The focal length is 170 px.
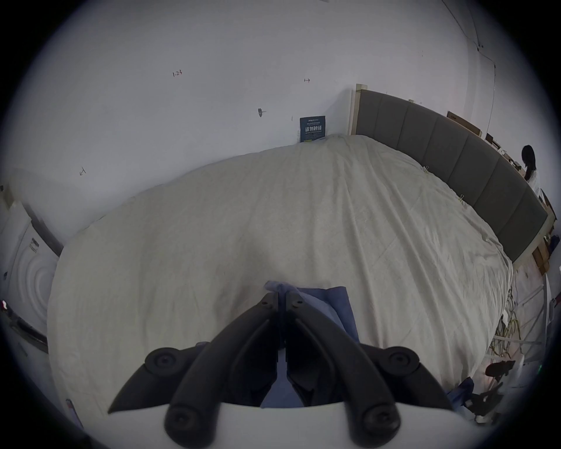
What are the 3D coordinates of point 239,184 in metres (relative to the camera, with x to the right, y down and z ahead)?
(-0.141, -0.139, 0.547)

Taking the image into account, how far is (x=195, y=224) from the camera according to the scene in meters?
0.429

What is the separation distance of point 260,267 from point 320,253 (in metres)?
0.130

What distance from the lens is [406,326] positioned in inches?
8.67

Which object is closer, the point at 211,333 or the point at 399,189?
the point at 211,333

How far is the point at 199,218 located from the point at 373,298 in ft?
1.566

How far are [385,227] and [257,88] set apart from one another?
30.47 inches

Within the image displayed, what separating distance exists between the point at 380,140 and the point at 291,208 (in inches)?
27.93

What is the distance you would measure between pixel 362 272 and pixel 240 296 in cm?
24.7

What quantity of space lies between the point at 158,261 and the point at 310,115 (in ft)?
3.165

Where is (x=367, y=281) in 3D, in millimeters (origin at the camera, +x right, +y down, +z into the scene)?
(174, 113, 292)

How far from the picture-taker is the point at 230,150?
758 millimetres

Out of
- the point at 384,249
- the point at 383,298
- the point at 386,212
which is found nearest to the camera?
the point at 383,298

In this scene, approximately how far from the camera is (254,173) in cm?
59.4

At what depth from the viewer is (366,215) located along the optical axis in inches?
16.00

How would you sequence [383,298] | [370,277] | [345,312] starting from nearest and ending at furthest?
[345,312]
[383,298]
[370,277]

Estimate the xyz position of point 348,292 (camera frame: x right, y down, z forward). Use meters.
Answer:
(0.128, 0.129, 0.283)

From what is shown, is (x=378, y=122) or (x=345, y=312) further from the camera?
(x=378, y=122)

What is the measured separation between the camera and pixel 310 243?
1.191 feet

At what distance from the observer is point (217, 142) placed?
27.54 inches

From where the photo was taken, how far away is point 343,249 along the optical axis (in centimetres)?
34.6

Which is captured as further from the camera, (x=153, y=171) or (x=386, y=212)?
(x=153, y=171)

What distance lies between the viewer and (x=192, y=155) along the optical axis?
0.683m
